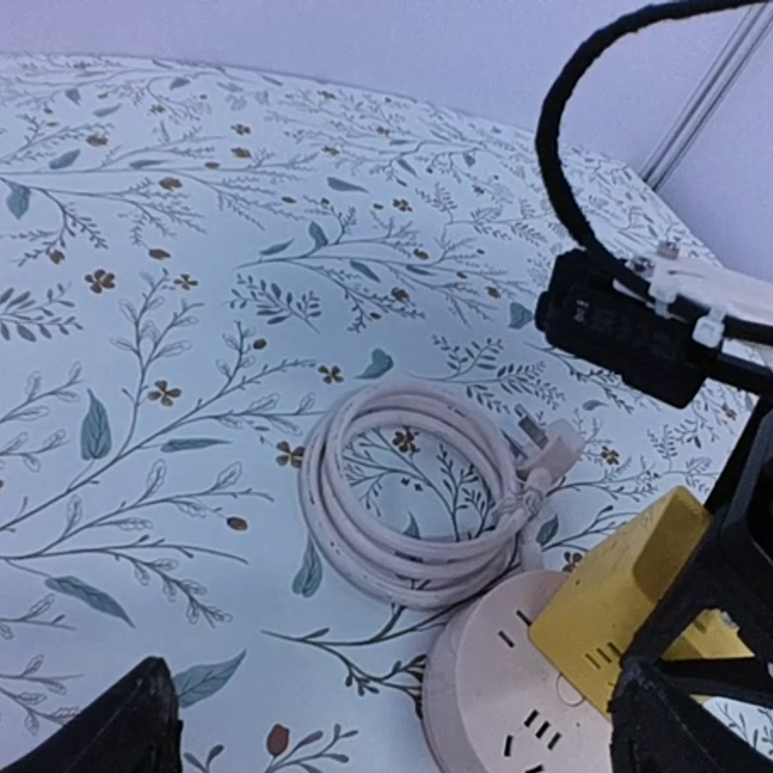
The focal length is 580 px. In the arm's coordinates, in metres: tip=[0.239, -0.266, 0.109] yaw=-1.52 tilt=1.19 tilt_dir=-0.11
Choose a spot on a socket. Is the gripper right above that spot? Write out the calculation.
Socket: pixel (526, 717)
Where the gripper would land: (271, 753)
Gap right in the picture: about 0.082 m
Gap up in the picture: about 0.014 m
Picture right, in the arm's axes = (cos(yaw), sin(yaw)) = (cos(-1.52), sin(-1.52)) = (0.051, -0.999)
Picture up, in the arm's axes = (-sin(yaw), cos(yaw)) = (0.999, 0.051)
Move = gap right * picture right + gap up * picture up = 0.082 * (0.051, -0.999) + 0.014 * (0.999, 0.051) = (0.018, -0.081) m
Target = tip + move = (0.239, -0.266) + (0.018, -0.081) = (0.257, -0.347) m
Distance to move = sqrt(0.018^2 + (-0.081)^2) = 0.083 m
Lined up (within 0.02 m)? 0.083 >= 0.02, so no
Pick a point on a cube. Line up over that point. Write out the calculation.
Cube: pixel (620, 596)
Where the gripper would land: (271, 753)
Gap right in the picture: about 0.085 m
Gap up in the picture: about 0.041 m
Picture right, in the arm's axes = (cos(yaw), sin(yaw)) = (cos(-1.52), sin(-1.52)) = (0.051, -0.999)
Picture up, in the arm's axes = (-sin(yaw), cos(yaw)) = (0.999, 0.051)
Move = gap right * picture right + gap up * picture up = 0.085 * (0.051, -0.999) + 0.041 * (0.999, 0.051) = (0.045, -0.083) m
Target = tip + move = (0.239, -0.266) + (0.045, -0.083) = (0.284, -0.349) m
Distance to move = sqrt(0.045^2 + (-0.083)^2) = 0.094 m
Lined up already (within 0.02 m)? 0.094 >= 0.02, so no
